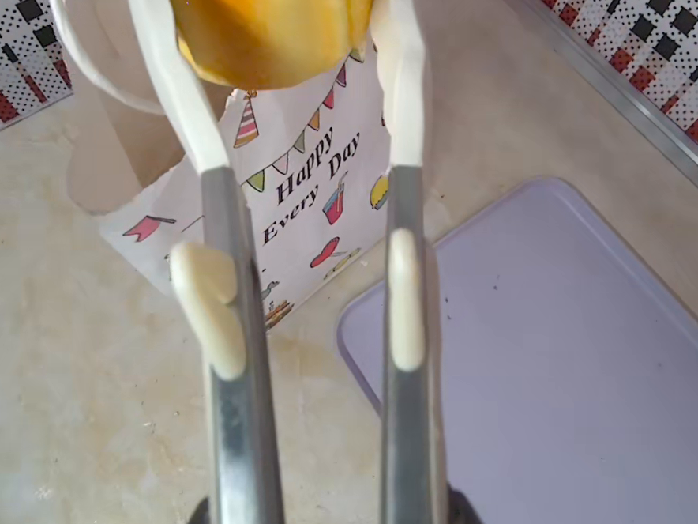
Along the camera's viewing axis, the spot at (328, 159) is 0.329 metres out.
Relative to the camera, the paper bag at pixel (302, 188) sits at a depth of 0.324 metres.
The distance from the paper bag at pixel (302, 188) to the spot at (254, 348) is 0.242 metres.
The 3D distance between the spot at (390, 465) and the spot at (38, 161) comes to 0.551 metres.
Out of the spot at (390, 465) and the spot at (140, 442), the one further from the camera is the spot at (140, 442).
